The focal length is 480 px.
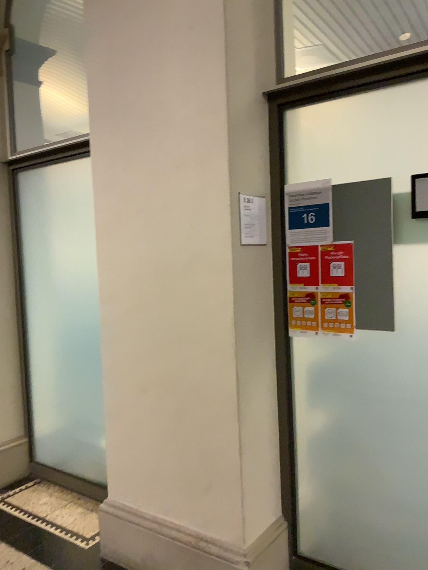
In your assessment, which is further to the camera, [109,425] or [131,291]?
[109,425]

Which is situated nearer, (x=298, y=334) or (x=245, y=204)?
(x=245, y=204)

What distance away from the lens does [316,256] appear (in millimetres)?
2031

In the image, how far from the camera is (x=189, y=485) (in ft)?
6.90

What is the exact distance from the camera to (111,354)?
92.0 inches

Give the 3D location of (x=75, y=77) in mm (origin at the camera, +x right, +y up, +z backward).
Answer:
(-993, 1455, -3436)

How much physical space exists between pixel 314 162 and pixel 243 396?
104 cm

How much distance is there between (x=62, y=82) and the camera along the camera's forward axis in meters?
3.44

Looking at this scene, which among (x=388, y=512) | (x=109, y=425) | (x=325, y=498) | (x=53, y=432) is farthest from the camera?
(x=53, y=432)

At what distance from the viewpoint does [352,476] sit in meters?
2.02

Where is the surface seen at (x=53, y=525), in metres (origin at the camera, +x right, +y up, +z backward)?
(-0.88, -1.36, -2.62)

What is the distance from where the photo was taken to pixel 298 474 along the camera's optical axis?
7.11 feet

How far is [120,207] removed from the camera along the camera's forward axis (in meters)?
2.24

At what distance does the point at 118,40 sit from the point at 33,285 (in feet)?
5.93

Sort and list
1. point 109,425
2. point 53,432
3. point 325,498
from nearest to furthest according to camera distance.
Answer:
point 325,498 < point 109,425 < point 53,432

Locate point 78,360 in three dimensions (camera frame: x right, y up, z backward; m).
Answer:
(-0.87, -0.53, -3.05)

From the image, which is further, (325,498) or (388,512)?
(325,498)

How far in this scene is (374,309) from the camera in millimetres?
1898

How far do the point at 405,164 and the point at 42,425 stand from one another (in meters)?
2.92

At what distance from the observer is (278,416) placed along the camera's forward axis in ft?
7.11

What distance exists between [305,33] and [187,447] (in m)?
2.03

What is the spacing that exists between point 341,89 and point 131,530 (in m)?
2.22

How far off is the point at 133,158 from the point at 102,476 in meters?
1.94
